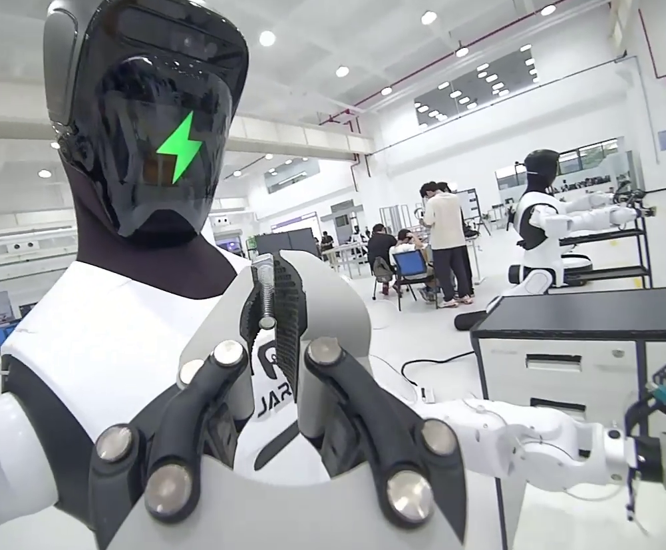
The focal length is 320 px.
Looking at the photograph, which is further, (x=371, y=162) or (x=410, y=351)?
(x=371, y=162)

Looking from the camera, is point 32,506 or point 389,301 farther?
point 389,301

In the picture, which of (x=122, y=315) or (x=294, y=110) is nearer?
(x=122, y=315)

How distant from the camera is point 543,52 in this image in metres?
5.236

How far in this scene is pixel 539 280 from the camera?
6.289 ft

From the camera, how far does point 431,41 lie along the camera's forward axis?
195.32 inches

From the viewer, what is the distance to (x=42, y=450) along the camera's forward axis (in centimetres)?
19.2

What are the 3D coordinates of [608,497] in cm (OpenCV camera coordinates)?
(46.9, 37.7, 54.7)

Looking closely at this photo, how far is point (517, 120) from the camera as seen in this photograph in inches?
221.42

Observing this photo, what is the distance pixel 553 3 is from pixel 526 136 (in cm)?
187.9

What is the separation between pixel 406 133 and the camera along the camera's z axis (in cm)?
661.4

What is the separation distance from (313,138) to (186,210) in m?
6.407

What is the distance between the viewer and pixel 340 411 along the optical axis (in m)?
0.083

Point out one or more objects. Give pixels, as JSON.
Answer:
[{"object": "threaded metal bolt", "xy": [263, 293]}]

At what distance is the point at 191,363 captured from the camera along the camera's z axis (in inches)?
3.22

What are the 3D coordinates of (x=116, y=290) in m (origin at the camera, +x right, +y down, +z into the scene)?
(-0.188, 0.014, 0.252)

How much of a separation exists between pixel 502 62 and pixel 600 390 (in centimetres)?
654.3

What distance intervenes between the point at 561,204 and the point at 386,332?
1993mm
